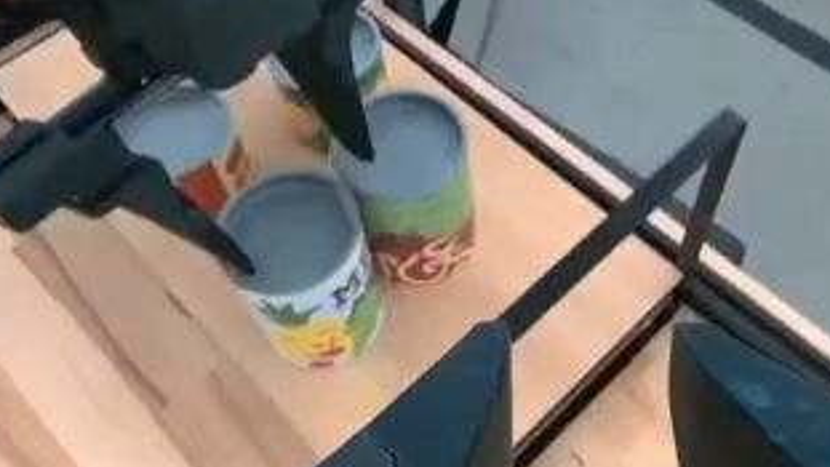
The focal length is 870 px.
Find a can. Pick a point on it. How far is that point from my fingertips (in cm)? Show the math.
Where the fingertips would meet: pixel (600, 355), depth ≈ 10.9 cm
Can: pixel (292, 217), depth ≈ 39.2 cm
Ahead = object depth - fingertip depth = 39.2 - 10.9 = 28.3 cm
Right of the fingertips ≈ -11.2 cm
Down from the fingertips ≈ -1.4 cm
Distance = √(ahead² + right² + down²) = √(28.3² + (-11.2)² + (-1.4)²) = 30.5 cm
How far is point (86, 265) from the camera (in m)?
0.520
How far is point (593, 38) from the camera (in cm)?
178.6
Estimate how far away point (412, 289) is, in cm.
45.9
